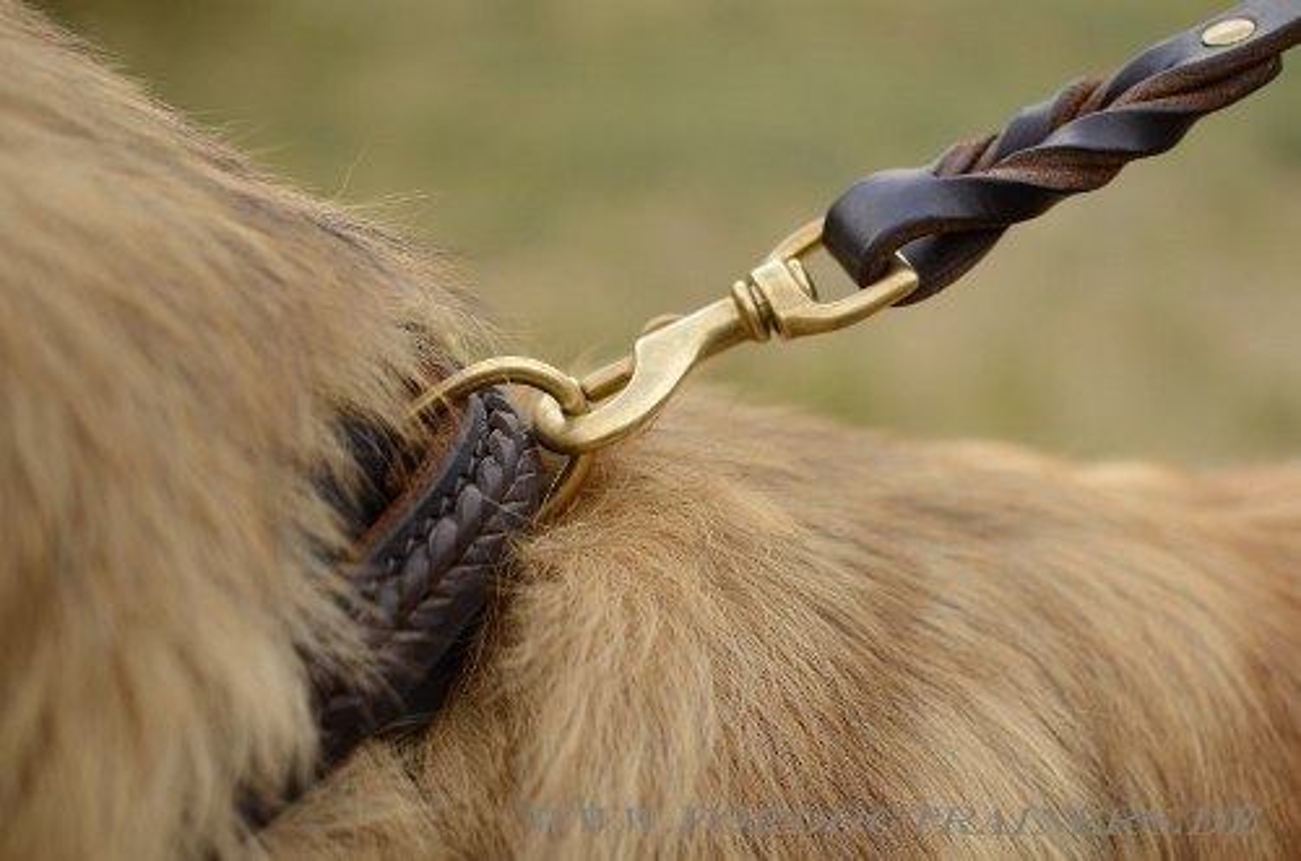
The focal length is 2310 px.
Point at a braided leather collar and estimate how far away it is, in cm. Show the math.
Location: (428, 563)
Edge pixels: (331, 763), (495, 391)
Size in pixels = sqrt((495 - 331)^2 + (763 - 391)^2) = 407 px
Physical size: about 10.0 cm
Depth = focal length * physical size / size in pixels = 2310 * 10.0 / 407 = 56.8 cm
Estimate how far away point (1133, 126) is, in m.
0.657
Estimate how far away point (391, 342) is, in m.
0.582
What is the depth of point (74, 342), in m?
0.511
